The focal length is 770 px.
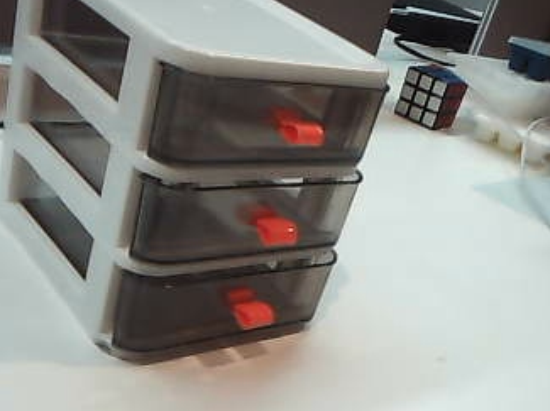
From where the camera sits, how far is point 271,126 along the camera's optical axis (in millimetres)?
358

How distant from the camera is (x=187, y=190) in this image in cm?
34.7

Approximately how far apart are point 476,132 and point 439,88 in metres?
0.081

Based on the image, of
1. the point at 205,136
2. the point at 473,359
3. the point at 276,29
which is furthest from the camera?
the point at 473,359

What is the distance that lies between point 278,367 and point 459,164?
1.586ft

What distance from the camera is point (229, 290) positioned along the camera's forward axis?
0.392 m

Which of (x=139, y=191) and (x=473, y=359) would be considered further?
(x=473, y=359)

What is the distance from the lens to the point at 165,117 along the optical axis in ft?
1.072

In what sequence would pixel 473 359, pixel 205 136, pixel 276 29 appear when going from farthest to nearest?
1. pixel 473 359
2. pixel 276 29
3. pixel 205 136

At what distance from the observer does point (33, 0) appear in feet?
1.319

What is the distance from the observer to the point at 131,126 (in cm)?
33.4

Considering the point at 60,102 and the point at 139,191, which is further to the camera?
the point at 60,102

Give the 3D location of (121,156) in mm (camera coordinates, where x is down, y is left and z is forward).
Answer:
(-21, 66, 340)

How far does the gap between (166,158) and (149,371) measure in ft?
0.359

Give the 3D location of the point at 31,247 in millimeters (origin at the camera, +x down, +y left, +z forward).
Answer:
(24, 134, 434)

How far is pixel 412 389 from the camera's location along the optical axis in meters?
0.420

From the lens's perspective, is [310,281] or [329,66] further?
[310,281]

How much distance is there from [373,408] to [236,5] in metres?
0.223

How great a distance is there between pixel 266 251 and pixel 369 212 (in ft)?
0.842

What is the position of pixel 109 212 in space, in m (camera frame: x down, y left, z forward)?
(0.003, 0.074, 0.353)

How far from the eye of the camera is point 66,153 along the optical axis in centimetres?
40.4

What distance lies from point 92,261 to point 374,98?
0.526 feet

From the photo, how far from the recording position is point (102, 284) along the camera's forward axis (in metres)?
0.363
